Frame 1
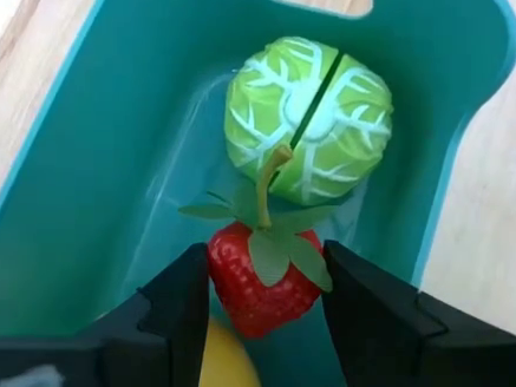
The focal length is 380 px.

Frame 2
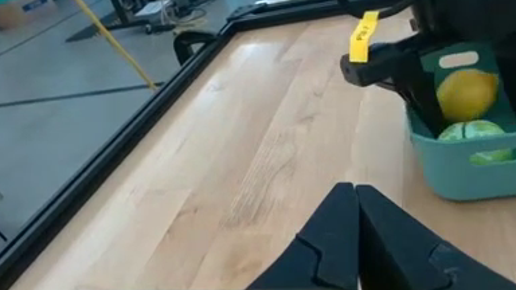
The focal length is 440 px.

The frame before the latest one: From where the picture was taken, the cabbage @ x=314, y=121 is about 108 millimetres away.
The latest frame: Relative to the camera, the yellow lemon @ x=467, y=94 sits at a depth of 326 millimetres.
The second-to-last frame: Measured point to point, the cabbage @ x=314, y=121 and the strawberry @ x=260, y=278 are 46 millimetres apart.
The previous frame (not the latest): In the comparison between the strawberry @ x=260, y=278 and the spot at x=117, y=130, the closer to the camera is the strawberry @ x=260, y=278.
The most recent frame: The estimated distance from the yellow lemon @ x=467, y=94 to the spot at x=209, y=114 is 296 millimetres.
